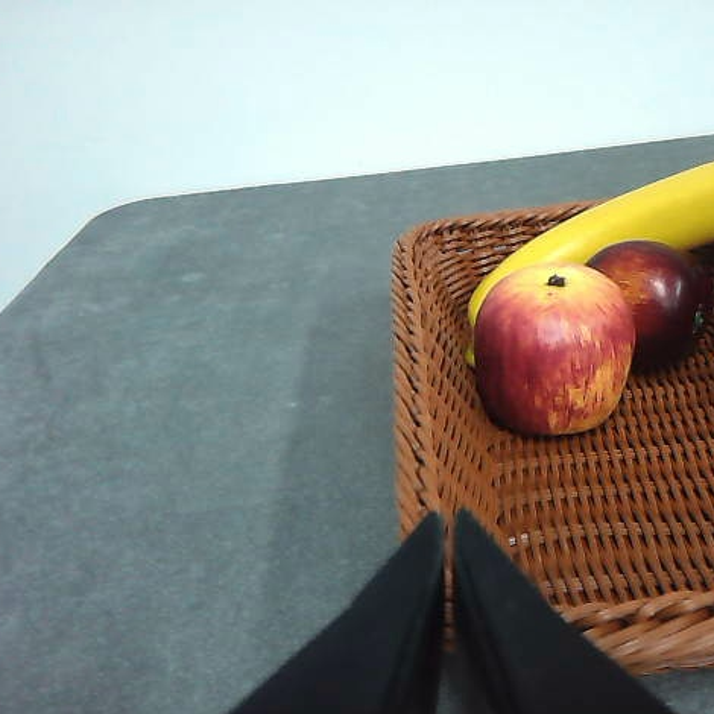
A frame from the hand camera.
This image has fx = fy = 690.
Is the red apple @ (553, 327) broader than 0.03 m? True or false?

true

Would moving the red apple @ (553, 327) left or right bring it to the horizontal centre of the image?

left

